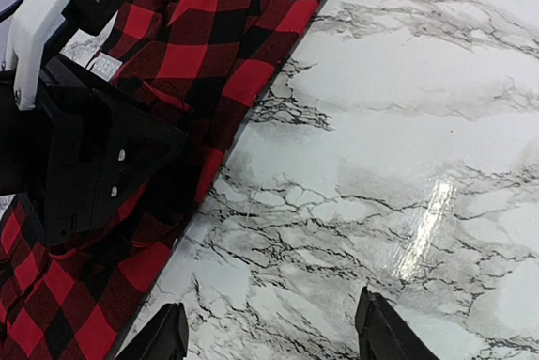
Query: By how much, and which way, is the white label located at (106, 66) off to the side of the gripper? A rough figure will do.
Result: Around 176 mm to the left.
Query: By how much, and which way, is the cloth located at (213, 22) off to the side of the gripper? A rough figure will do.
Result: Around 43 mm to the left.
Query: Measured only along the gripper's pointing direction, how far away from the fingertips is the cloth located at (213, 22)? A rough figure will do.
Result: 242 mm along the approach axis.
Query: In the wrist camera image, does the gripper need to move up or down to point straight at the cloth located at (213, 22)?
Result: Should be up.
Query: Along the approach direction, how far must the gripper still advance to reach the white label located at (106, 66)? A rough figure will do.
Result: Still 284 mm.
